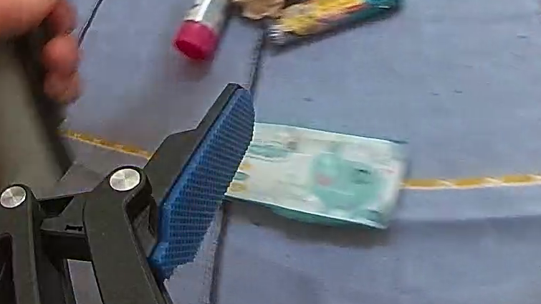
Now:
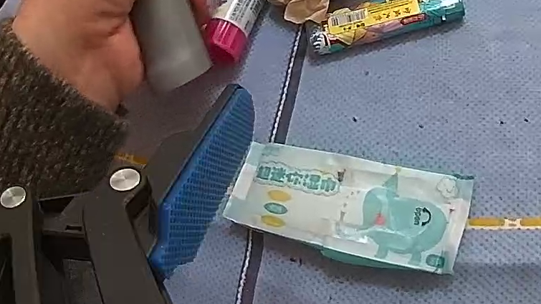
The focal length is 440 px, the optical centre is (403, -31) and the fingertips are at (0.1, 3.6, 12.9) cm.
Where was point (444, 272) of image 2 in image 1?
[382, 226]
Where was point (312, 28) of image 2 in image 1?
[269, 22]
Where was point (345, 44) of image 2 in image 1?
[298, 35]
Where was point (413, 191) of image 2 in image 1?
[353, 155]
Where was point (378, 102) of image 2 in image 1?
[327, 83]
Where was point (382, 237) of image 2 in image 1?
[327, 196]
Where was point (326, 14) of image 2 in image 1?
[281, 10]
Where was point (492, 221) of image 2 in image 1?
[428, 181]
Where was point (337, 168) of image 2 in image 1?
[289, 138]
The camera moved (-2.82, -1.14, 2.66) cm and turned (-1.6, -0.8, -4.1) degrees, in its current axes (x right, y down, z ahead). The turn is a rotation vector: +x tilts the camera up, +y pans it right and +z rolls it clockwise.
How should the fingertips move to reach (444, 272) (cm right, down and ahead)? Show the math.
Same point in image 1: (382, 226)
Lens distortion: too large to triangulate
Depth ≈ 12.8 cm
Right of the camera ≈ 1.4 cm
Down from the camera ≈ 10.7 cm
From the fingertips = (right, down, depth) - fingertips = (1.4, 10.7, 12.8) - (0.1, 3.6, 12.9) = (1.3, 7.1, -0.1) cm
Would the fingertips close on that exact spot? no
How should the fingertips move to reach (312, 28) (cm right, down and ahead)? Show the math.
Same point in image 1: (269, 22)
Lens distortion: too large to triangulate
Depth ≈ 21.2 cm
Right of the camera = (x - centre x) × depth / focal length = (312 - 403) × 21.2 / 440 = -4.4 cm
Down from the camera = (y - centre y) × depth / focal length = (28 - (-31)) × 21.2 / 440 = 2.8 cm
From the fingertips = (right, down, depth) - fingertips = (-4.4, 2.8, 21.2) - (0.1, 3.6, 12.9) = (-4.5, -0.8, 8.3) cm
Would the fingertips close on that exact spot? no
